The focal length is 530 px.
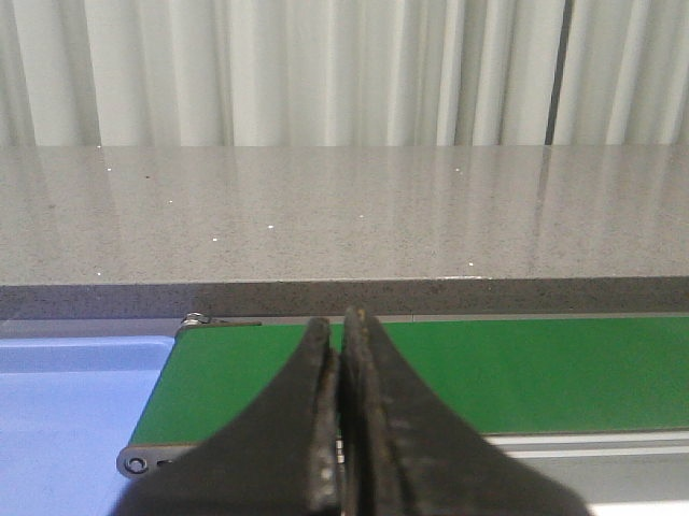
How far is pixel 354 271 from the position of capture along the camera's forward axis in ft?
1.83

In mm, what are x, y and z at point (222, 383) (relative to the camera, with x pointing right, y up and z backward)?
(-99, -120, -427)

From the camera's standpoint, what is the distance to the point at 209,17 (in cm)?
107.1

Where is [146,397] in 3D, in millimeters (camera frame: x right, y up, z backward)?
(-192, -158, -513)

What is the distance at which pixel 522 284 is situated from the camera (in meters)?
0.55

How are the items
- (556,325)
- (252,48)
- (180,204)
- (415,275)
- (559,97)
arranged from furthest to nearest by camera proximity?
(559,97), (252,48), (180,204), (415,275), (556,325)

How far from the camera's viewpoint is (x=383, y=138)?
1155mm

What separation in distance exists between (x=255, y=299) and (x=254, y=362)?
104 mm

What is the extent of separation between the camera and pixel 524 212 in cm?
73.5

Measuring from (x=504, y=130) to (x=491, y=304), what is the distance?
728 mm

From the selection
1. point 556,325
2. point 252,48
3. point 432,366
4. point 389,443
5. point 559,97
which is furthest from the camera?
point 559,97

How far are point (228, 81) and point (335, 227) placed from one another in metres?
0.59

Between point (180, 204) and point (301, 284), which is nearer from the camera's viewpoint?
point (301, 284)

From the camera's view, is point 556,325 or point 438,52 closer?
point 556,325

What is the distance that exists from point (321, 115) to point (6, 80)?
0.64 meters

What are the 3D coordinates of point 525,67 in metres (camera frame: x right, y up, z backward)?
(0.380, 0.352, -1.119)

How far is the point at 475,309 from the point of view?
1.829 ft

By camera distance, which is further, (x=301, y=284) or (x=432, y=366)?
(x=301, y=284)

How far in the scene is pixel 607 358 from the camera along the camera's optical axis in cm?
45.4

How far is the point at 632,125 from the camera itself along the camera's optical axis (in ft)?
3.84

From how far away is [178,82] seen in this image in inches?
43.00

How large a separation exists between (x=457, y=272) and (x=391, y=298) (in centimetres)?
7.5

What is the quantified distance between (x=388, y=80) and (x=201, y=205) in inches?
20.97
